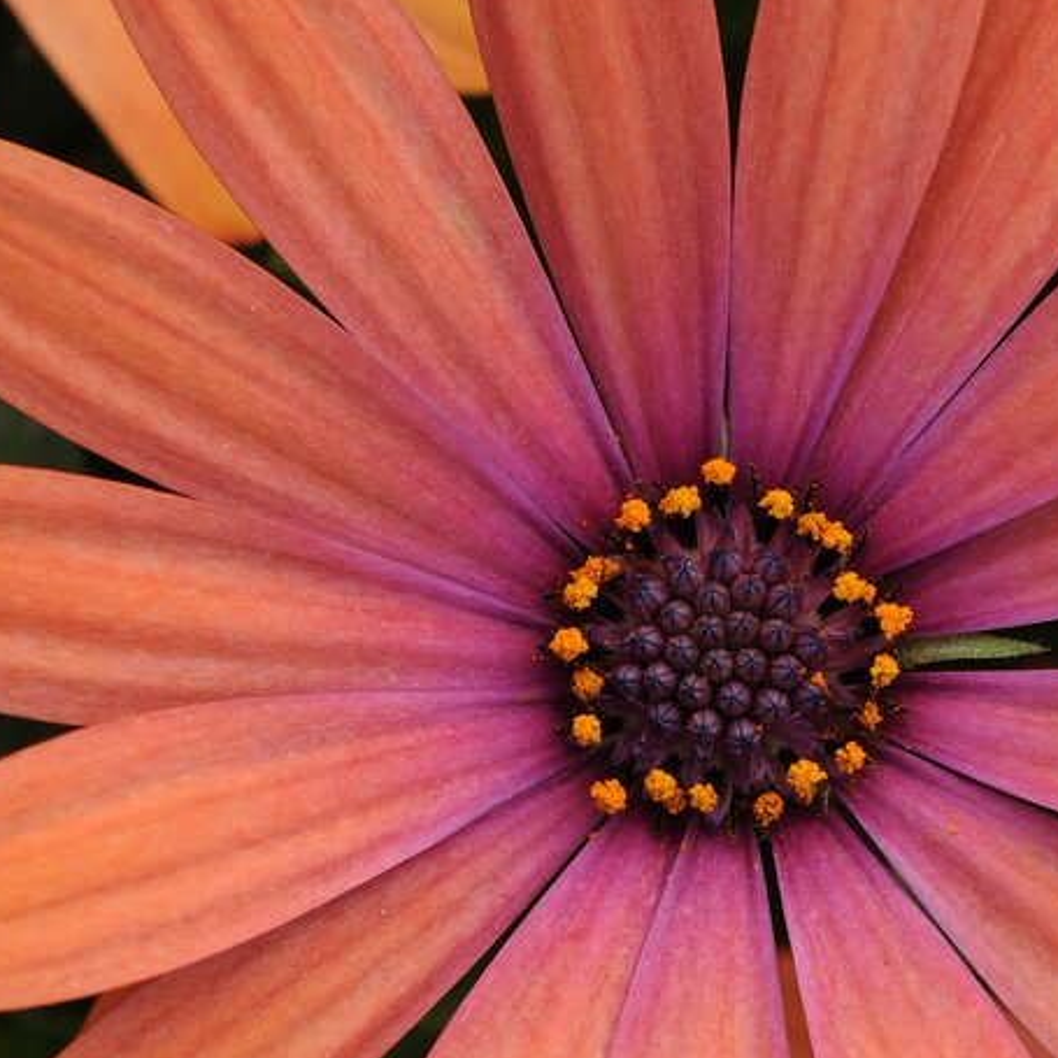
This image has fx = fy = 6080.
**Question:** For this image, determine the depth of the ring of yellow stamens at (x=724, y=652). Use a full sentence.
**Answer:** The distance between the lens and the ring of yellow stamens at (x=724, y=652) is 7.8 in.

**Question:** Set the gripper width for the ring of yellow stamens at (x=724, y=652): how wide is it? Use a full sentence.
**Answer:** For the ring of yellow stamens at (x=724, y=652), the width is 0.5 in.

